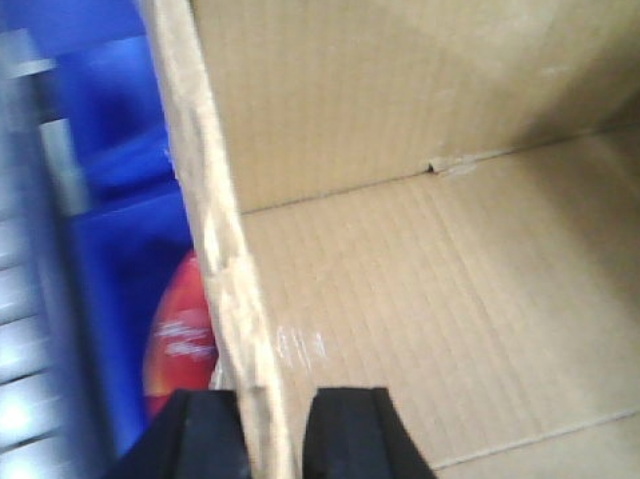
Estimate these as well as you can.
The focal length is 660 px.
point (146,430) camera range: 93 millimeters
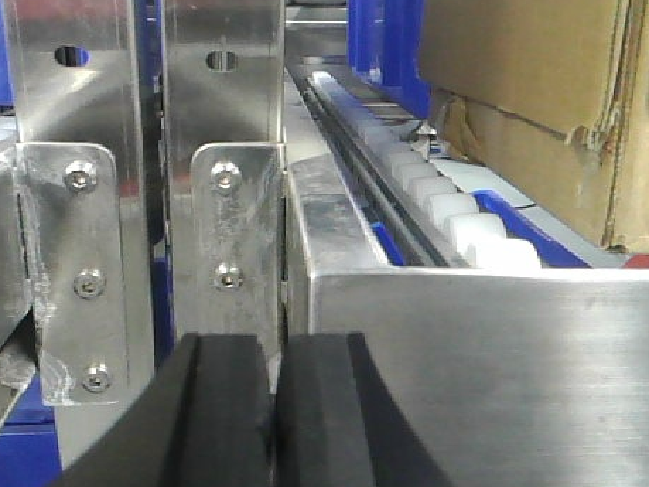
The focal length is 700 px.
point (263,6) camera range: 262 millimeters
